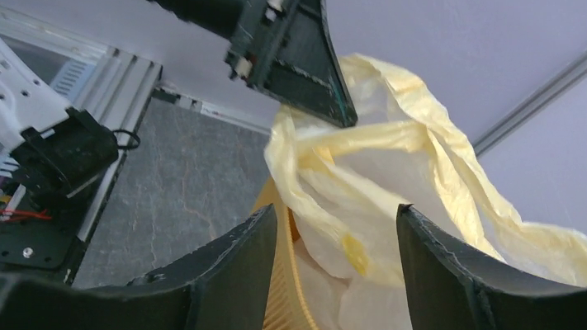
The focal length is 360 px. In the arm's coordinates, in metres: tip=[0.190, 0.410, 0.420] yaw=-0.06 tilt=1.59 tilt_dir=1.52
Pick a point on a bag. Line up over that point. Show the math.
Bag: at (380, 187)
Going straight down, the gripper lands: below the picture
Error right in the picture ≈ 0.048 m
Error up in the picture ≈ 0.051 m
Picture right, in the arm's axes = (cos(yaw), sin(yaw)) = (cos(-0.06), sin(-0.06)) = (0.998, -0.060)
Picture up, in the arm's axes = (-sin(yaw), cos(yaw)) = (0.060, 0.998)
Move = error right × picture right + error up × picture up = 0.048 × (0.998, -0.060) + 0.051 × (0.060, 0.998) = (0.051, 0.048) m
Target = tip + move = (0.190, 0.410) + (0.051, 0.048) = (0.241, 0.458) m
Distance to move = √(0.051² + 0.048²) = 0.070 m
Lined up already (within 0.02 m)? 0.070 ≥ 0.02, so no
